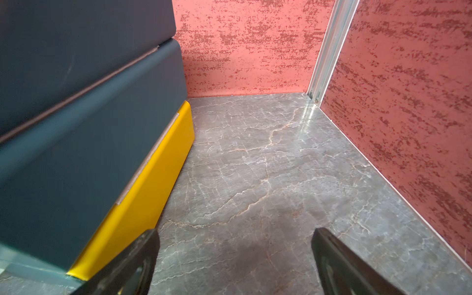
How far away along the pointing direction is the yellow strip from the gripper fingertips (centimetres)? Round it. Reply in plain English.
The axial distance from the jaws to the yellow strip is 4 centimetres.

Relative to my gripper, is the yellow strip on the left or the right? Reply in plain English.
Relative to the end effector, the yellow strip falls on the left.

